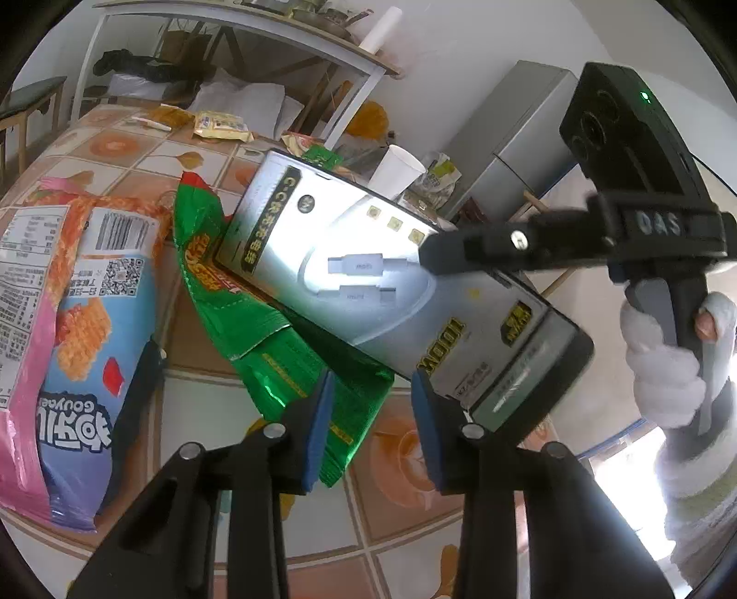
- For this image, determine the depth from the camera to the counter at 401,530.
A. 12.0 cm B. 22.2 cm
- A.
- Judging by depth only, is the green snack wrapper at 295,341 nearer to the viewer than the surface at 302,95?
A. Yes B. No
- A.
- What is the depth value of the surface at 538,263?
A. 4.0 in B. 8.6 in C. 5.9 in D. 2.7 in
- A.
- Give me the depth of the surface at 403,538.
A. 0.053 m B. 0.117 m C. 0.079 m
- B.
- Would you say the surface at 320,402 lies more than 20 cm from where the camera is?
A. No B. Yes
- A.
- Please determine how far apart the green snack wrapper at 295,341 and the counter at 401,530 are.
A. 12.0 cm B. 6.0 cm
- A.
